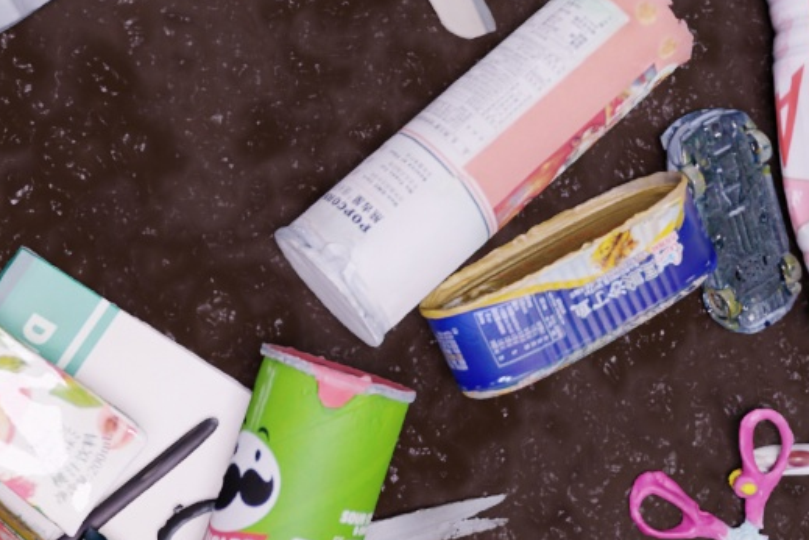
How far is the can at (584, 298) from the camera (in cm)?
69.7
